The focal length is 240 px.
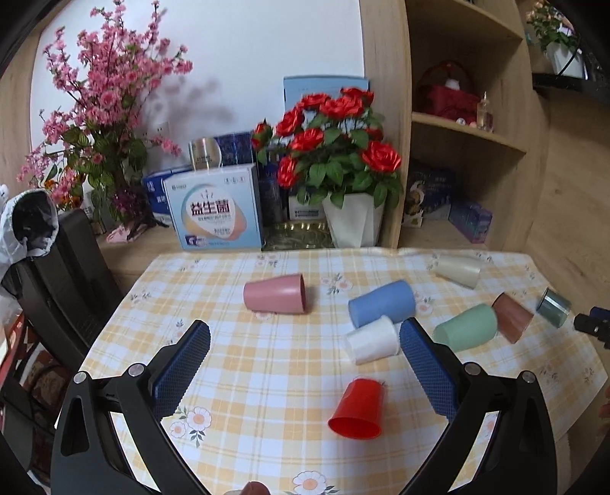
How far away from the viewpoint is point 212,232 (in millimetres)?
652

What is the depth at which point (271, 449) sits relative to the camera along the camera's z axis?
21.3cm

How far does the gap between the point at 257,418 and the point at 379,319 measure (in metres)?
0.22

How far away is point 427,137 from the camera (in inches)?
28.07

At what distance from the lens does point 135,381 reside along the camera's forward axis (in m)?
0.06

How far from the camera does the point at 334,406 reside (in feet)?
0.87

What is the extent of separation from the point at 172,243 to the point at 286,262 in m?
0.45

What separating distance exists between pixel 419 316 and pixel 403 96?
0.44 meters

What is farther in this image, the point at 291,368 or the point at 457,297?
the point at 457,297

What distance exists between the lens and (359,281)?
49.2 centimetres

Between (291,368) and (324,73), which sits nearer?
(291,368)

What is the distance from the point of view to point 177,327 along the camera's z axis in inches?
15.19

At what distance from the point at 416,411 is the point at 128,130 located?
1.10 metres

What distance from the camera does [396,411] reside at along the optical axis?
246mm

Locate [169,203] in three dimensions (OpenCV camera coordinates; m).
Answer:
(-0.393, -0.144, 0.597)

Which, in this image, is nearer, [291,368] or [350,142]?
[291,368]

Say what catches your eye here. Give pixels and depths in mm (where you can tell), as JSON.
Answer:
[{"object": "dark chair", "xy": [64, 274]}, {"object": "boxed product", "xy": [215, 209], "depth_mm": 613}, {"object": "red cup", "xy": [357, 408], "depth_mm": 212}, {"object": "checked tablecloth", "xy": [266, 380], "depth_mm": 302}]

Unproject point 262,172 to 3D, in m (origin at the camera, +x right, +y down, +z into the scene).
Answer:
(-0.130, -0.254, 0.703)
